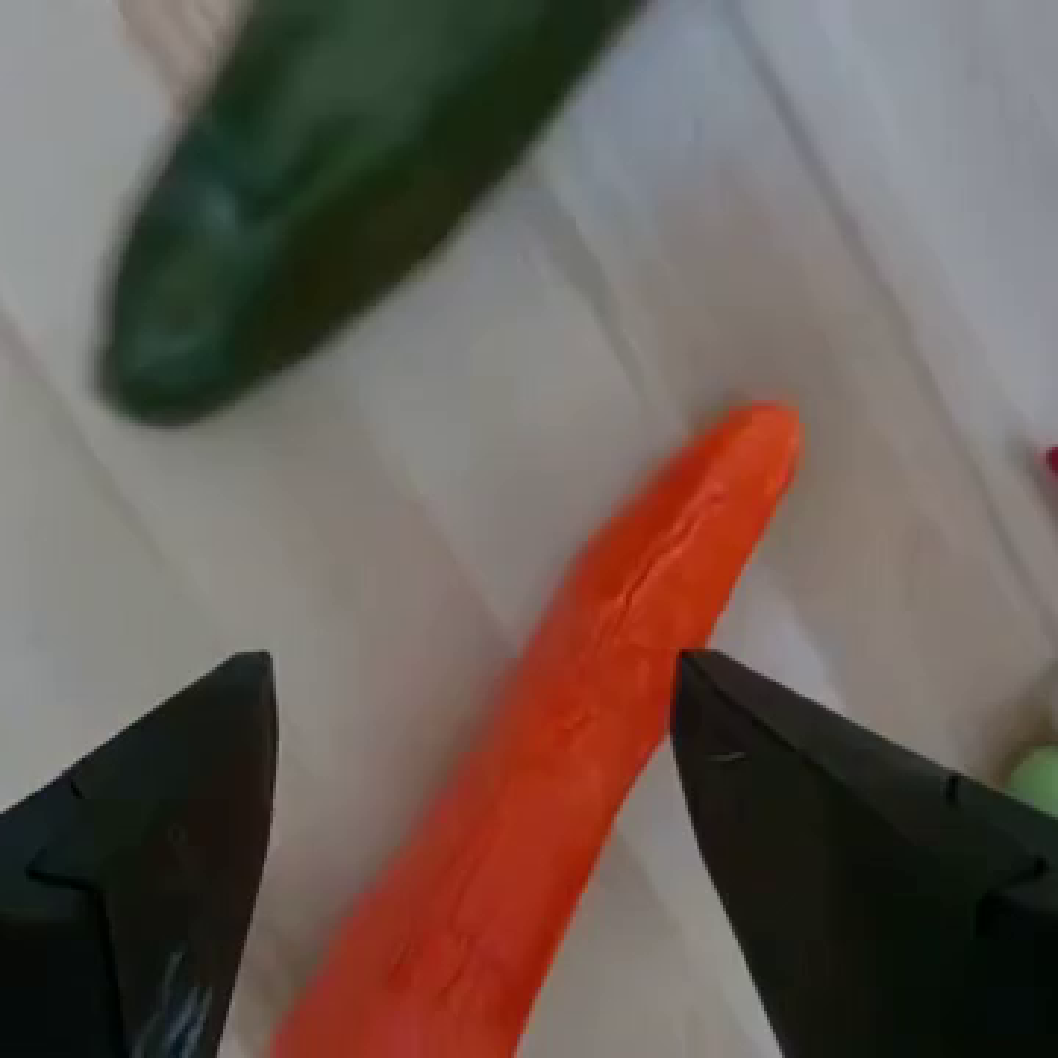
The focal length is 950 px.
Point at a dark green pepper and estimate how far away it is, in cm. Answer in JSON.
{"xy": [380, 104], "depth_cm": 11.6}
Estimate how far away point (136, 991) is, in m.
0.063
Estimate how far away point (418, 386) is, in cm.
15.4
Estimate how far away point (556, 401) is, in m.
0.152
